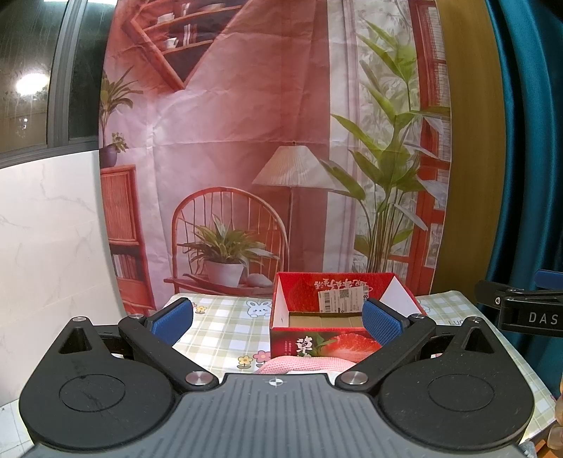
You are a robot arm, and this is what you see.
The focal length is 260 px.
Is the open red box near (327, 347) in front of pixel (330, 161), as seen from the camera? Write 1 for yes and 0 for no.
1

Report the point-to-point distance between the white shipping label near (340, 299) and the open red box near (327, 347).
226 millimetres

Camera-wise, pixel (108, 255) or the white shipping label near (340, 299), which is closer?
the white shipping label near (340, 299)

Work out how far the desk near (225, 328) is from pixel (398, 283).
438 millimetres

i need the depth for the desk near (225, 328)
615 millimetres

Q: distance between pixel (108, 255) and pixel (93, 421)?
1242 millimetres

Please tell me the depth of pixel (398, 283) as seen from the camera.
582 millimetres

Which one is less deep in the scene, pixel (158, 199) or pixel (93, 421)?
pixel (93, 421)

